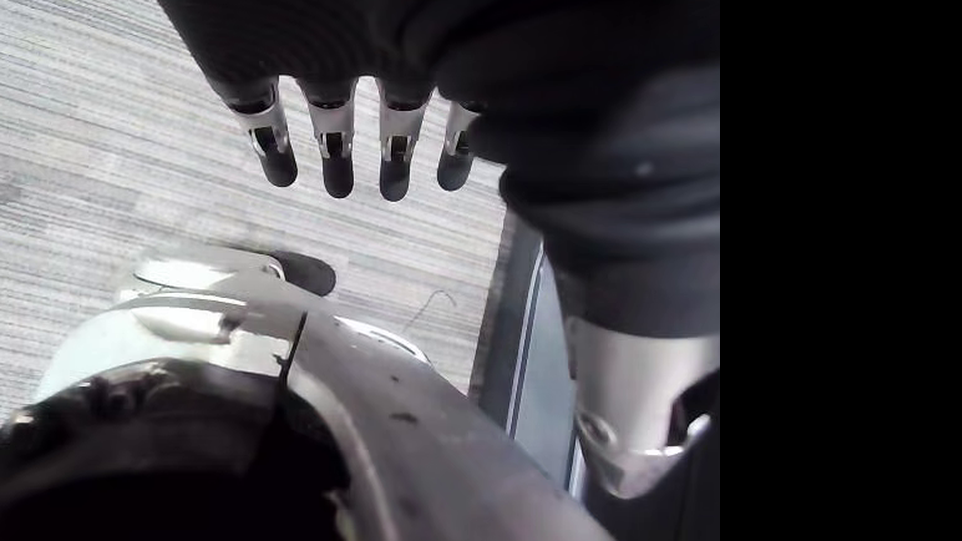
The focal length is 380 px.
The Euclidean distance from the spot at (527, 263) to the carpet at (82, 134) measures 62 cm.
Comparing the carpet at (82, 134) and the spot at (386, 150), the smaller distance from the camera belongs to the spot at (386, 150).
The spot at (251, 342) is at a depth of 11 cm.
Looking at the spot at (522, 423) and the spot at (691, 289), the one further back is the spot at (522, 423).
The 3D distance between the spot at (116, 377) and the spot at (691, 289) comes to 12 cm.
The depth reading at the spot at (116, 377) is 9 cm.
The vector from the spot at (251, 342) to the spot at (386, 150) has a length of 10 cm.
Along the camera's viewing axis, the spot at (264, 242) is 54 cm out.
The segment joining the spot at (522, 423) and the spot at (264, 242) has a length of 42 cm.
